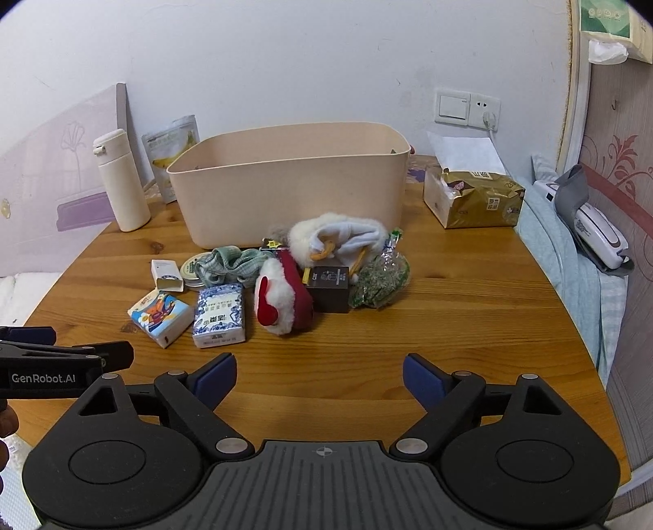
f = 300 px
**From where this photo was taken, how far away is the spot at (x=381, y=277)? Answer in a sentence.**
The range from the camera to the spot at (x=381, y=277) is 276 mm.

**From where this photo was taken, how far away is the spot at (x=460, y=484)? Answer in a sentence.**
The range from the camera to the spot at (x=460, y=484) is 43 mm.

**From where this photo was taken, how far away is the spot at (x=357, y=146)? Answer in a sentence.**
The range from the camera to the spot at (x=357, y=146) is 460 mm.

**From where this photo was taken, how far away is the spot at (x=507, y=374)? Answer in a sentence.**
The range from the camera to the spot at (x=507, y=374) is 219 mm.

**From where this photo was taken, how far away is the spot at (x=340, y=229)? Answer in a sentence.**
The range from the camera to the spot at (x=340, y=229) is 281 mm.

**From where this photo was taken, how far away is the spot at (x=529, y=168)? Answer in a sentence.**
The range from the camera to the spot at (x=529, y=168) is 649 mm.

